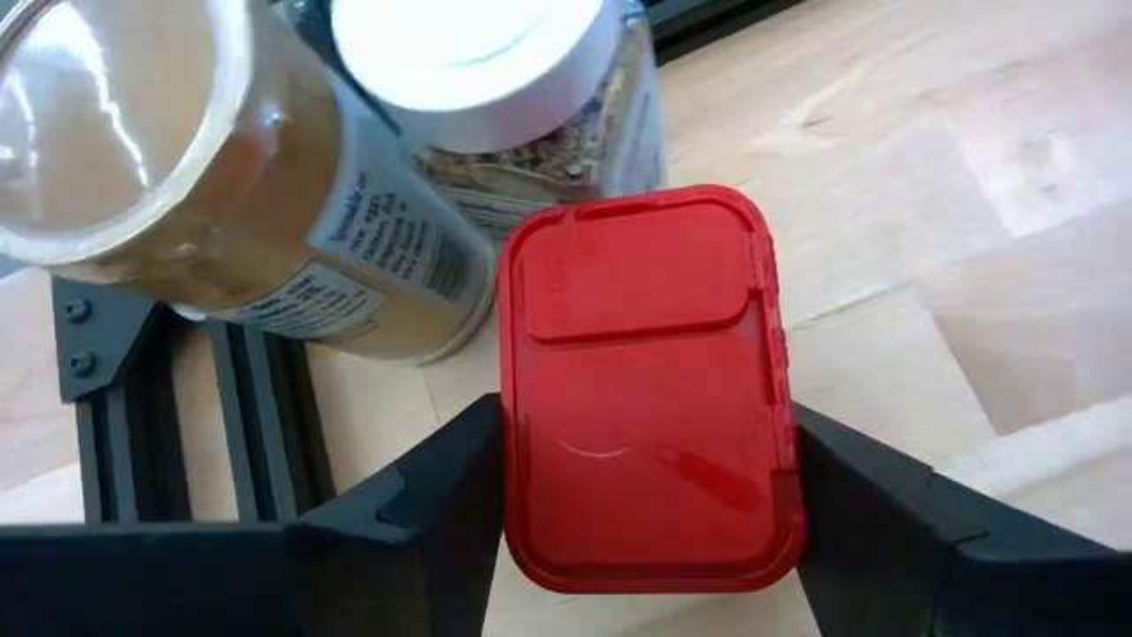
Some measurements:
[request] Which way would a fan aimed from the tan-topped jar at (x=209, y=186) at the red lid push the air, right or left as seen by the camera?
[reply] right
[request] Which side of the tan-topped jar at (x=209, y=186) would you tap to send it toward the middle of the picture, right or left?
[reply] left
